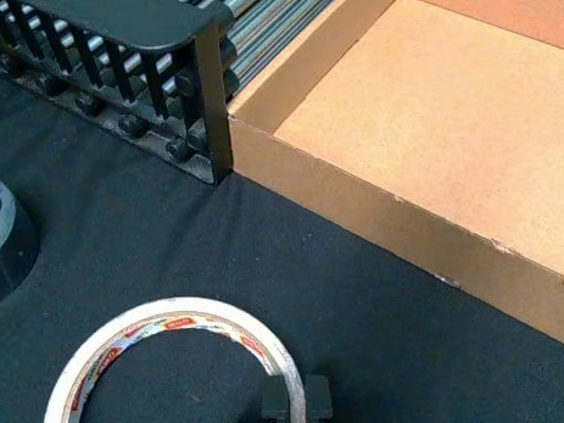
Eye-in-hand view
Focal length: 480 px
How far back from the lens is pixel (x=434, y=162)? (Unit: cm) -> It's about 24.9 centimeters away.
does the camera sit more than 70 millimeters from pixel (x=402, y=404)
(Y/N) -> Y.
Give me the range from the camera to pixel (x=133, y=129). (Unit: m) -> That's 0.251 meters.
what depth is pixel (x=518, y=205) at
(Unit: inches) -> Roughly 9.2 inches from the viewpoint.
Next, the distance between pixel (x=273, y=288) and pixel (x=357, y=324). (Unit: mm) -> That's roughly 39 millimeters.
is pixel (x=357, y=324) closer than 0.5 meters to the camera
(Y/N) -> Y.
